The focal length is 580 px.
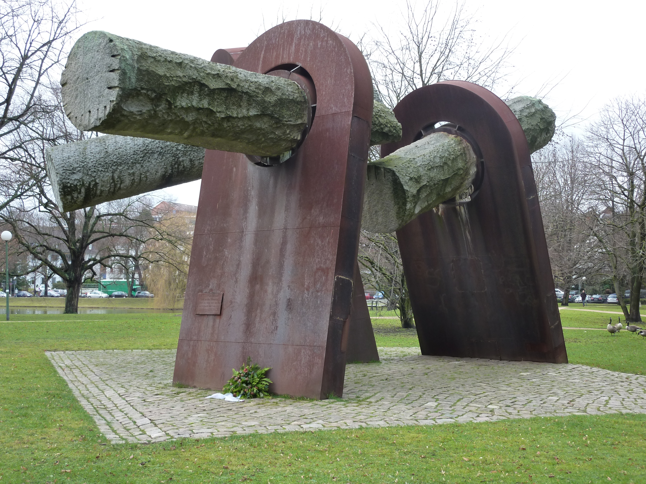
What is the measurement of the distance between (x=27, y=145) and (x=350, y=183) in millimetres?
19886

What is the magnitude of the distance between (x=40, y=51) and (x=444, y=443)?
848 inches

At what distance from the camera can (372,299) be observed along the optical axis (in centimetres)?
3828

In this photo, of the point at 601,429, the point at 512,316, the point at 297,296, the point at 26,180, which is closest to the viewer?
the point at 601,429

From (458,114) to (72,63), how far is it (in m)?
6.84

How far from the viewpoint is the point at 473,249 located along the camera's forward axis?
421 inches

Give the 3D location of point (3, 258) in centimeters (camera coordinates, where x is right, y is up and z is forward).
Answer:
(-2114, -110, 3869)

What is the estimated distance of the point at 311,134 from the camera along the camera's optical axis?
7535mm

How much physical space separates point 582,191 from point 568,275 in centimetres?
471

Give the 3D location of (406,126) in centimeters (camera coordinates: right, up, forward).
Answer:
(161, 223, 1129)

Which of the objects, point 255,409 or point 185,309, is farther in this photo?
point 185,309

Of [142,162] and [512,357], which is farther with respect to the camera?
[512,357]

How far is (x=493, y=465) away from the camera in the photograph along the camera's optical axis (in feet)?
14.3

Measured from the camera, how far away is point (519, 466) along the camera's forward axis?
14.2ft

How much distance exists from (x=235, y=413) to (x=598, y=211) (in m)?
23.0

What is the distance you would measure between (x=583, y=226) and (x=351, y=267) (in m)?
19.0

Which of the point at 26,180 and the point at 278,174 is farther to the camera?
the point at 26,180

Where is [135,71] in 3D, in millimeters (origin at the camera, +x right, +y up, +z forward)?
(-1669, 1517, 5203)

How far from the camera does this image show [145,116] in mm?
5441

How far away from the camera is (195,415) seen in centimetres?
612

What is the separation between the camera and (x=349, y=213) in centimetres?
718

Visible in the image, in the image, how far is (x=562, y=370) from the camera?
9.77 m

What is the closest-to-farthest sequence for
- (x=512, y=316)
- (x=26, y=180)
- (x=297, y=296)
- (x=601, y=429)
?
(x=601, y=429) → (x=297, y=296) → (x=512, y=316) → (x=26, y=180)
